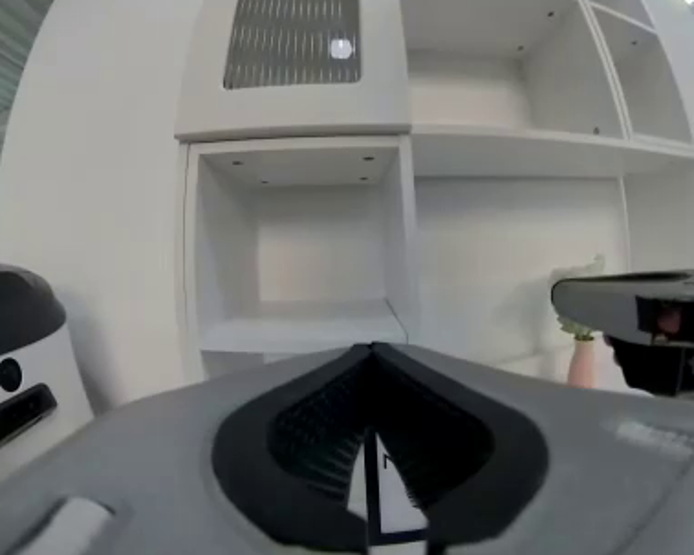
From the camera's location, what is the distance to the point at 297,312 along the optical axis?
476mm

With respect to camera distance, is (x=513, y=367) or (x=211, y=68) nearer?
(x=211, y=68)

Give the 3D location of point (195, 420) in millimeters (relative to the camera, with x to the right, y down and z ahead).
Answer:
(-39, 38, 67)

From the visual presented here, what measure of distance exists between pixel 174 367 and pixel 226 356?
0.218 m

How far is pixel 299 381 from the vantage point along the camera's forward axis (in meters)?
0.090

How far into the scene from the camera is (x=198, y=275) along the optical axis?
1.073ft

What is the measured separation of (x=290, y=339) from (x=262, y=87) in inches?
12.14

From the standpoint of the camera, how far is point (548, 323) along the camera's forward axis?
1.895ft

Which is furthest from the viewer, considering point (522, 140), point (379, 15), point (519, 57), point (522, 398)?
point (519, 57)

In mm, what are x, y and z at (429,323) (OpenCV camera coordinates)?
(169, 99, 570)

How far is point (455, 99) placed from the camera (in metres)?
0.495

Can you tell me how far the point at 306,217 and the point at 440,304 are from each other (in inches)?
12.96

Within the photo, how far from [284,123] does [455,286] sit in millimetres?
457

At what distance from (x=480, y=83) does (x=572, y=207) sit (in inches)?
15.18

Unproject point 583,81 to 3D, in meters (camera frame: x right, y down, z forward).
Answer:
(0.448, -0.346, 0.325)

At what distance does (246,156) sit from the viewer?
0.319 m

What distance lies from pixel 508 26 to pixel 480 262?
521 millimetres

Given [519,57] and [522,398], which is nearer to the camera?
[522,398]

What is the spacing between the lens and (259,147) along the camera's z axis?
0.297 meters

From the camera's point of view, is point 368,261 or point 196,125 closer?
point 196,125

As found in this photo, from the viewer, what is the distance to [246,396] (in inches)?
3.16

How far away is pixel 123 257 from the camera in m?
0.486

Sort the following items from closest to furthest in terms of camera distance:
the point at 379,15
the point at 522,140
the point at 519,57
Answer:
the point at 379,15 → the point at 522,140 → the point at 519,57
